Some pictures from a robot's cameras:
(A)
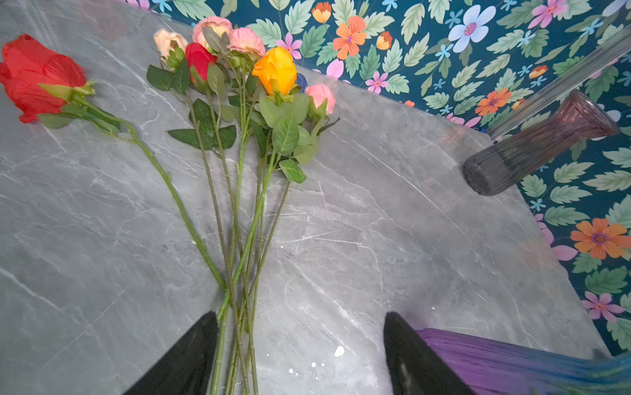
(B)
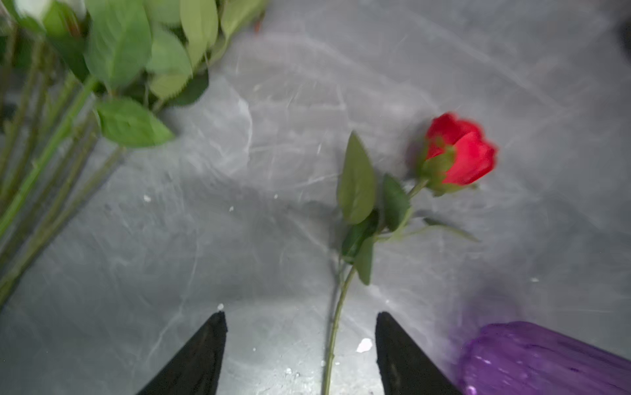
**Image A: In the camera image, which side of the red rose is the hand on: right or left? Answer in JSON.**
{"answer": "right"}

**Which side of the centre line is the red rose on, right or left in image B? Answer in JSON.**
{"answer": "right"}

